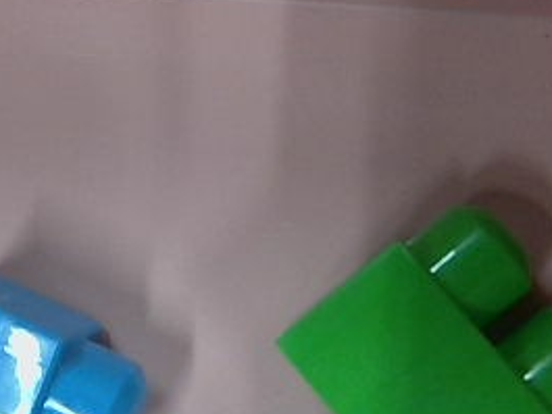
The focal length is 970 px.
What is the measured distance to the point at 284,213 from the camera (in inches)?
10.32

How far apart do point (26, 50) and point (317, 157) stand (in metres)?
0.09

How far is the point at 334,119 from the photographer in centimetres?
26.1

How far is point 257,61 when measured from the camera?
26.5 centimetres

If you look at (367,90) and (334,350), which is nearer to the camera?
(334,350)

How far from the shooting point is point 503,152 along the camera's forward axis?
0.838 ft

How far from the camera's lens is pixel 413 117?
0.849 feet

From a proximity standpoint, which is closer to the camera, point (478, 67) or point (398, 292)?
point (398, 292)

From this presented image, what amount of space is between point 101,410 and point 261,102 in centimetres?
9.2

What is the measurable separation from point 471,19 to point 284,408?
114 mm

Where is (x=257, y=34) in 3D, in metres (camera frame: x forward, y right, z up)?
(0.265, -0.005, 0.048)

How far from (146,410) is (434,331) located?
0.284ft

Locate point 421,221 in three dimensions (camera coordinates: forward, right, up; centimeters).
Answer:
(25.7, 3.8, -0.4)

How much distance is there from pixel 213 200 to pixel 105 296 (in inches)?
1.60

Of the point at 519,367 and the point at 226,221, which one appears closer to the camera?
the point at 519,367

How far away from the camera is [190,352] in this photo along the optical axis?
0.868 feet

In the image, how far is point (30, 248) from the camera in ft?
0.89

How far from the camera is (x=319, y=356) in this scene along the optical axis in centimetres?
22.7

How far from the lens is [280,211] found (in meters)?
0.26

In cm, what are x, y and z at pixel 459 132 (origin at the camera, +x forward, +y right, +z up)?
(25.7, 4.7, 2.0)

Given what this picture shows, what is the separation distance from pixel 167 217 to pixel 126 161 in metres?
0.02
